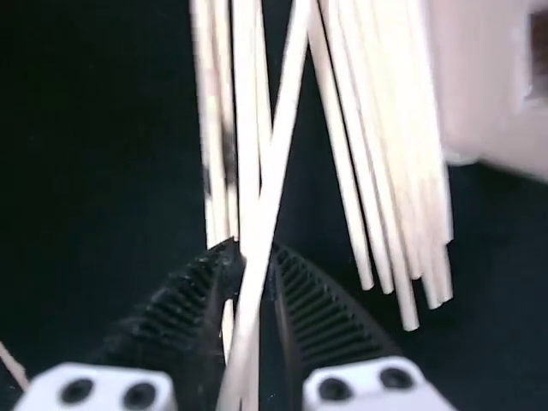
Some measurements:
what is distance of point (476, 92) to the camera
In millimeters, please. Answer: 126 mm, roughly.
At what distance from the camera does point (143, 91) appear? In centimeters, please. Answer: 14.8 cm from the camera.
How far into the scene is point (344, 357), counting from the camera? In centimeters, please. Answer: Point (344, 357) sits about 8.6 cm away.
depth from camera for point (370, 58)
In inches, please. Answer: Looks like 5.8 in.
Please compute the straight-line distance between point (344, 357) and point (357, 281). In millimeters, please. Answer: About 94 mm, straight-line.
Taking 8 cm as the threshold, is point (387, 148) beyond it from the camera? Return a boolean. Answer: true
